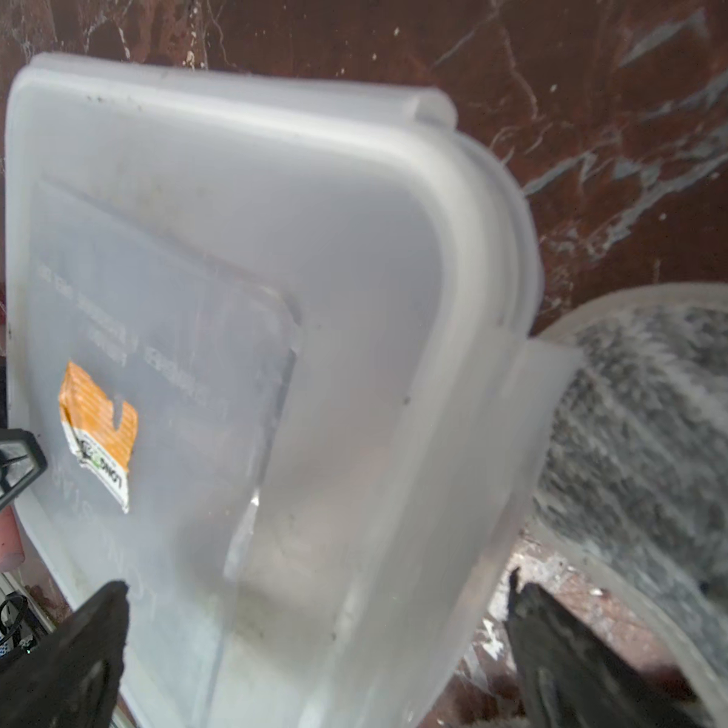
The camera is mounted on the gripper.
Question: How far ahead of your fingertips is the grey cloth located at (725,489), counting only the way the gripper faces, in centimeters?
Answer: It's 0.6 cm.

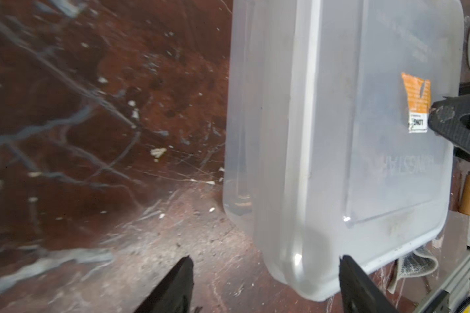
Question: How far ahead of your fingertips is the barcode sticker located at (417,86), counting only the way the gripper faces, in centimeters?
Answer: It's 7.5 cm.

